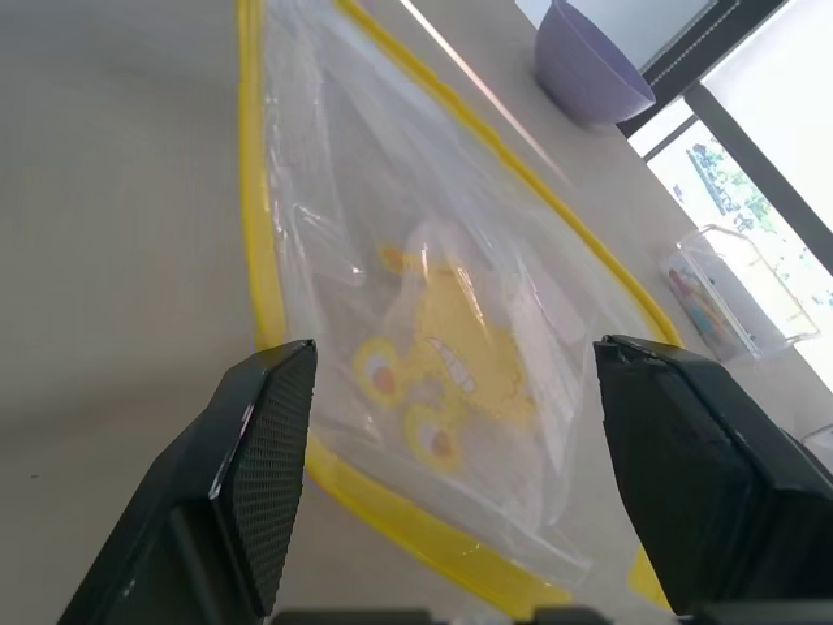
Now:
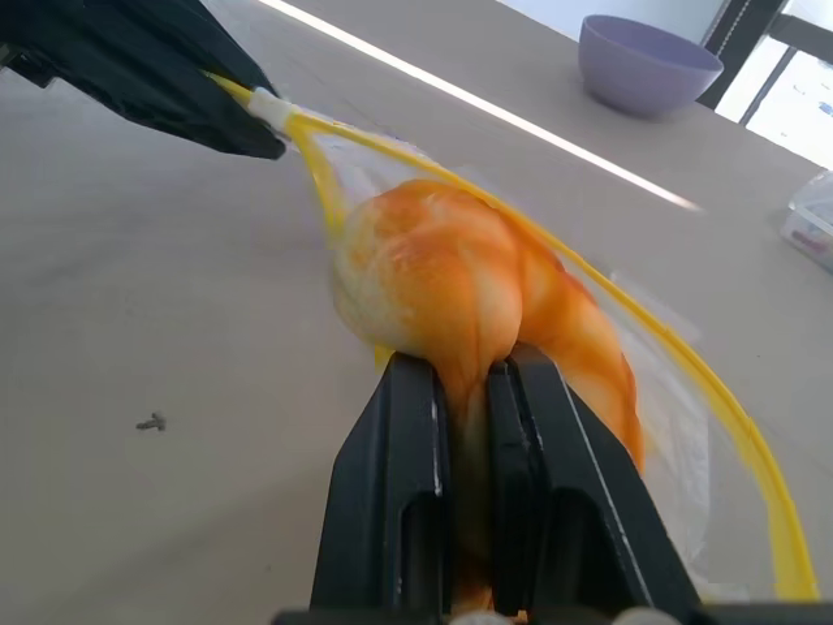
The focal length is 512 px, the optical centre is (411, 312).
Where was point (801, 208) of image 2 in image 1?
[685, 250]
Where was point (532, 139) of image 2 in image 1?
[473, 92]
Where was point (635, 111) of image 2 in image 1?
[570, 109]
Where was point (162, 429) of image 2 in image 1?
out of view
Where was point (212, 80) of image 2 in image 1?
out of view
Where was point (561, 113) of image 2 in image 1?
[505, 81]
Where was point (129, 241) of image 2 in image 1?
out of view
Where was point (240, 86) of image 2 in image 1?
out of view
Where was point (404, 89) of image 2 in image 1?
out of view
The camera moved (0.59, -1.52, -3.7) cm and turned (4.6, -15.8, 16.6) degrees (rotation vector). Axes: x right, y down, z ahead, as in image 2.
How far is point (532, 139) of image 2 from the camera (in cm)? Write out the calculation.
Match in image 1: (473, 92)
Lens distortion: small
With the camera's turn undone = (473, 92) rotated by (-4.6, 15.8, -16.6) degrees = (555, 99)
Disparity in y = 99 − 139 = -40 px
Pixels from centre = 99 − 312 = -213 px
Depth = (focal length × move down − pixels from centre × move ahead) ÷ disparity = (512 × (-1.52) − (-213) × (-3.7)) ÷ (-40) = (-778.24 − 788.1) ÷ (-40) = -1566.34 ÷ (-40) = 39.2 cm
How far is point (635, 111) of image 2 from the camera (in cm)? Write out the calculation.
Match in image 1: (570, 109)
Lens distortion: small
With the camera's turn undone = (570, 109) rotated by (-4.6, 15.8, -16.6) degrees = (664, 74)
Disparity in y = 74 − 111 = -37 px
Pixels from centre = 74 − 312 = -238 px
Depth = (focal length × move down − pixels from centre × move ahead) ÷ disparity = (512 × (-1.52) − (-238) × (-3.7)) ÷ (-37) = (-778.24 − 880.6) ÷ (-37) = -1658.84 ÷ (-37) = 44.8 cm
